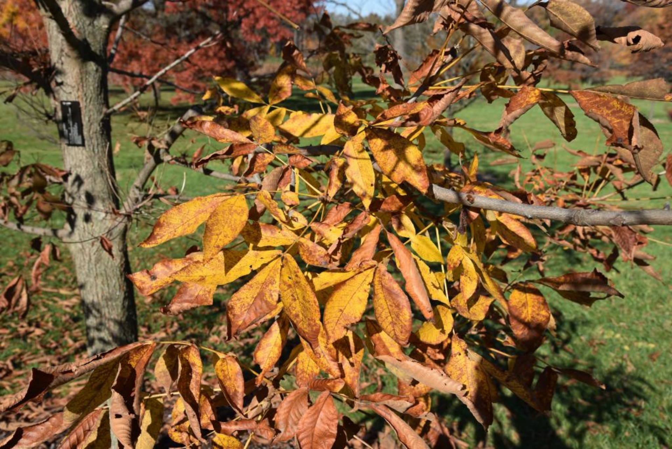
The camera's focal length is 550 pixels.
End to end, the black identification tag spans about 0.14 m.
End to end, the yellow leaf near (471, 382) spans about 0.14 m.
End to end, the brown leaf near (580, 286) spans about 0.13 m.
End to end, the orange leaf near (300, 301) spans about 0.12 m.
